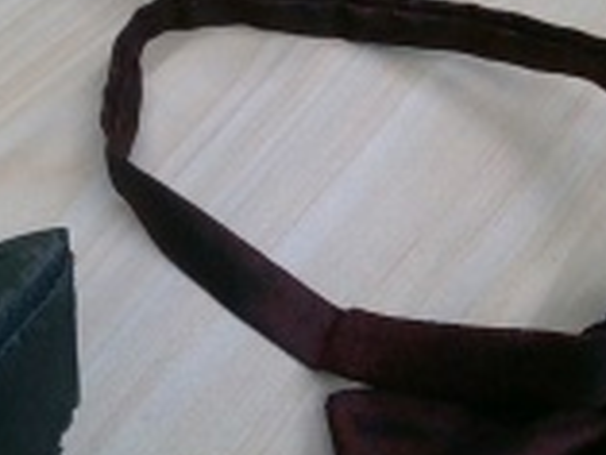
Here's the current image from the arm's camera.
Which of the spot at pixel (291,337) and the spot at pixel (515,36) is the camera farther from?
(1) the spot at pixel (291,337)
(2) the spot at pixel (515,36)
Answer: (2)
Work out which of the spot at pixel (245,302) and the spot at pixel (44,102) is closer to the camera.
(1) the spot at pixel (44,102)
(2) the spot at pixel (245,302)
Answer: (2)
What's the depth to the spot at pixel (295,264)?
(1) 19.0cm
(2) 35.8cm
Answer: (1)
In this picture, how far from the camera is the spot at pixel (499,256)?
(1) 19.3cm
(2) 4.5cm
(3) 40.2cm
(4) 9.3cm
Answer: (1)
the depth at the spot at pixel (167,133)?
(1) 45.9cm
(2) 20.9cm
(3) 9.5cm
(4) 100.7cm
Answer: (2)
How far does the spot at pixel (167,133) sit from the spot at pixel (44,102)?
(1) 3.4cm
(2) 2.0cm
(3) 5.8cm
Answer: (1)
